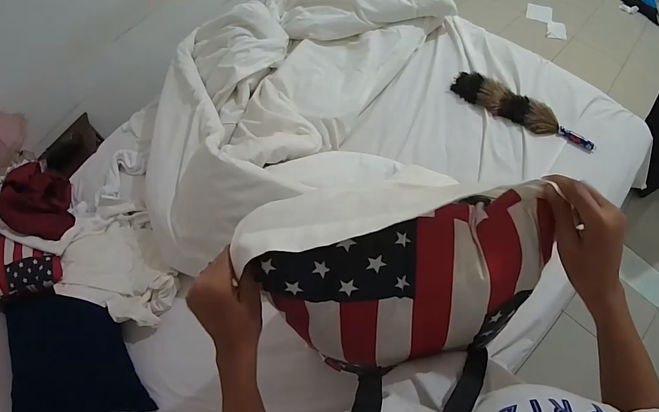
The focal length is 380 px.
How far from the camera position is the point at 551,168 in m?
0.880

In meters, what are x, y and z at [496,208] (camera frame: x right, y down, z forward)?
(0.172, 0.005, 0.366)

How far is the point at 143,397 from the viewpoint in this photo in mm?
822

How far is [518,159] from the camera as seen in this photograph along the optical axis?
0.923 meters

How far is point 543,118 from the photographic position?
914 mm

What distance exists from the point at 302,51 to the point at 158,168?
1.920 feet

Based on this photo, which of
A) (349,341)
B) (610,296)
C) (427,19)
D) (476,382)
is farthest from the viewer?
(427,19)

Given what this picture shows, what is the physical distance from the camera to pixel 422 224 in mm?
377

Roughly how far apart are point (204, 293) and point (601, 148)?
3.445ft

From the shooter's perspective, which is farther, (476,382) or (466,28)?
(466,28)

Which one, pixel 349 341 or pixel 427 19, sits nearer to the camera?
pixel 349 341

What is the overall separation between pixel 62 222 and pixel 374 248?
1.129 m

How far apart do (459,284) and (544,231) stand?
10.5 cm

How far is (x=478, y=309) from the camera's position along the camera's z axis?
371mm

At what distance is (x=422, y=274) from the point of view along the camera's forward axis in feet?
1.234

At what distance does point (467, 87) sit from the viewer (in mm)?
1023

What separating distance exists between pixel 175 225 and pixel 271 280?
2.033 feet

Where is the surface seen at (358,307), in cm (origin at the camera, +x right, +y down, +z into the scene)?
(2.9, 10.9, 39.7)

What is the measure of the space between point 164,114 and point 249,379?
0.954 meters

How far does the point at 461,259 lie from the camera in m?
0.361

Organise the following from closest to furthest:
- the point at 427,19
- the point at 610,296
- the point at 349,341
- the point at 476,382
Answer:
1. the point at 610,296
2. the point at 476,382
3. the point at 349,341
4. the point at 427,19

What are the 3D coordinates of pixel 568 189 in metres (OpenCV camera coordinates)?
(0.224, -0.010, 0.308)

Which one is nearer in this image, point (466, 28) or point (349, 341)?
point (349, 341)
